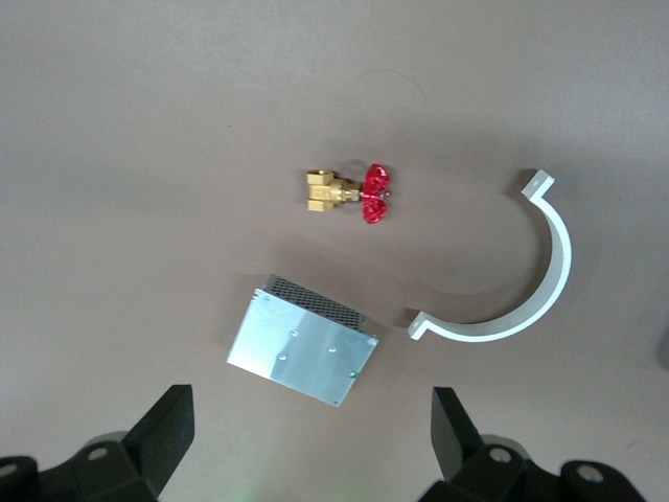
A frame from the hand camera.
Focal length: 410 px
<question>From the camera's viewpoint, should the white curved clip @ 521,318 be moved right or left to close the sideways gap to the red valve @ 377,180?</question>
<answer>Left</answer>
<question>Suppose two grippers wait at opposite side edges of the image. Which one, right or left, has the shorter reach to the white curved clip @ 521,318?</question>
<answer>Right</answer>
